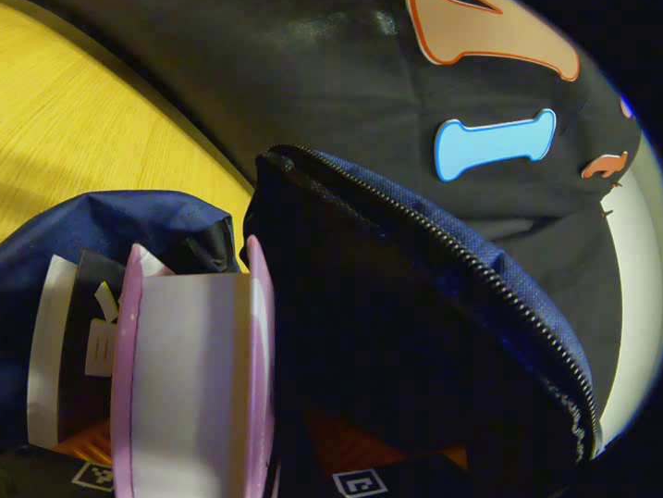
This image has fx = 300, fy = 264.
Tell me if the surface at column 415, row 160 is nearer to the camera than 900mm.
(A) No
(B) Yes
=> (B)
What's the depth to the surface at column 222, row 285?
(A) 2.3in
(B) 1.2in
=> (A)
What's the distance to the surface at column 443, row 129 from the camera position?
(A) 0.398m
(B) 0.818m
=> (A)
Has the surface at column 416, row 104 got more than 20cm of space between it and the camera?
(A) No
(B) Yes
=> (B)
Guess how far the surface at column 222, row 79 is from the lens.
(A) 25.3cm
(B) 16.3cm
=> (A)
